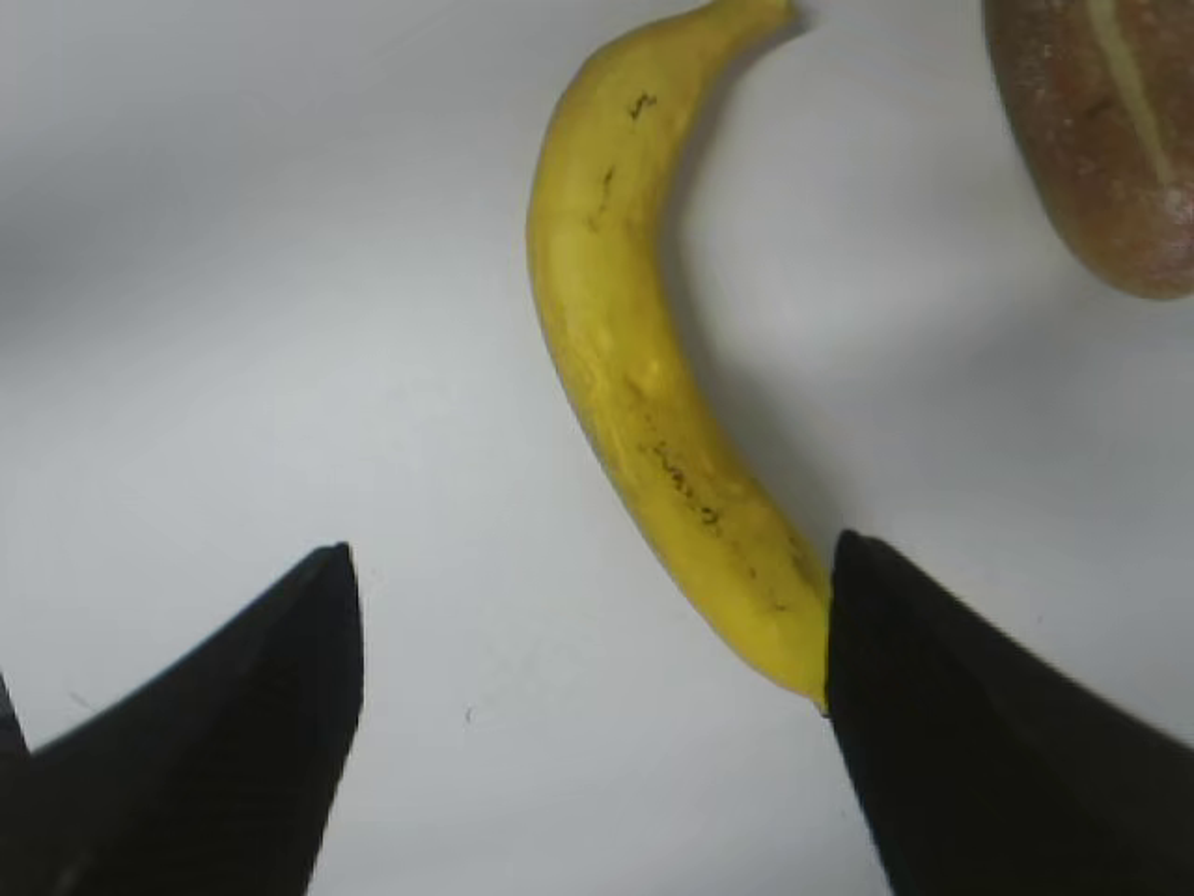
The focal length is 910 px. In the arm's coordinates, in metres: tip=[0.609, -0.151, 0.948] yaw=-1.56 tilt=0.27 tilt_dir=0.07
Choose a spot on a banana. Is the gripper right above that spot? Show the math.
Banana: pixel (644, 374)
Going straight down, the gripper lands at: (591, 440)
Error right in the picture ≈ 0.014 m
Error up in the picture ≈ 0.018 m
Picture right, in the arm's axes = (cos(yaw), sin(yaw)) = (cos(-1.56), sin(-1.56)) = (0.011, -1.000)
Picture up, in the arm's axes = (-sin(yaw), cos(yaw)) = (1.000, 0.011)
Move = error right * picture right + error up * picture up = 0.014 * (0.011, -1.000) + 0.018 * (1.000, 0.011) = (0.018, -0.014) m
Goal = tip + move = (0.609, -0.151) + (0.018, -0.014) = (0.627, -0.165) m
Length of the move = sqrt(0.018^2 + (-0.014)^2) = 0.023 m
Lined up (within 0.02 m)? 0.023 >= 0.02, so no
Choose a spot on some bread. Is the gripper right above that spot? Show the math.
Bread: pixel (1101, 131)
Going straight down, the gripper lands at: (591, 440)
Error right in the picture ≈ 0.118 m
Error up in the picture ≈ 0.075 m
Picture right, in the arm's axes = (cos(yaw), sin(yaw)) = (cos(-1.56), sin(-1.56)) = (0.011, -1.000)
Picture up, in the arm's axes = (-sin(yaw), cos(yaw)) = (1.000, 0.011)
Move = error right * picture right + error up * picture up = 0.118 * (0.011, -1.000) + 0.075 * (1.000, 0.011) = (0.076, -0.117) m
Goal = tip + move = (0.609, -0.151) + (0.076, -0.117) = (0.685, -0.268) m
Length of the move = sqrt(0.076^2 + (-0.117)^2) = 0.140 m
Lined up (within 0.02 m)? 0.140 >= 0.02, so no
